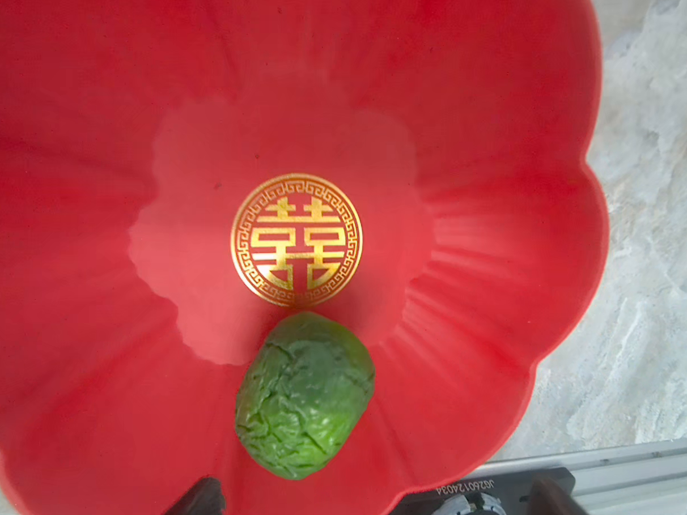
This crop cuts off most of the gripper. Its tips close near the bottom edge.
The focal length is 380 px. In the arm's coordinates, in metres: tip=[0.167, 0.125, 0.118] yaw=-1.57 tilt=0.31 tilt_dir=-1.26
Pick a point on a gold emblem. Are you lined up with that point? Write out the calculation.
Gold emblem: at (297, 231)
Going straight down, the gripper lands at: (338, 365)
Error right in the image ~ -0.009 m
Error up in the image ~ 0.039 m
Image right, in the arm's axes = (cos(yaw), sin(yaw)) = (cos(-1.57), sin(-1.57)) = (0.001, -1.000)
Image up, in the arm's axes = (-sin(yaw), cos(yaw)) = (1.000, 0.001)
Move = error right * image right + error up * image up = -0.009 * (0.001, -1.000) + 0.039 * (1.000, 0.001) = (0.039, 0.009) m
Target = tip + move = (0.167, 0.125) + (0.039, 0.009) = (0.206, 0.134) m
Distance to move = sqrt(0.039**2 + 0.009**2) = 0.040 m
Lined up (within 0.02 m)? 0.040 >= 0.02, so no
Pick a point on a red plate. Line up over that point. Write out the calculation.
Red plate: at (176, 141)
Going straight down, the gripper lands at: (338, 365)
Error right in the image ~ -0.053 m
Error up in the image ~ 0.076 m
Image right, in the arm's axes = (cos(yaw), sin(yaw)) = (cos(-1.57), sin(-1.57)) = (0.001, -1.000)
Image up, in the arm's axes = (-sin(yaw), cos(yaw)) = (1.000, 0.001)
Move = error right * image right + error up * image up = -0.053 * (0.001, -1.000) + 0.076 * (1.000, 0.001) = (0.076, 0.053) m
Target = tip + move = (0.167, 0.125) + (0.076, 0.053) = (0.243, 0.178) m
Distance to move = sqrt(0.076**2 + 0.053**2) = 0.093 m
Already lined up (within 0.02 m)? 0.093 >= 0.02, so no
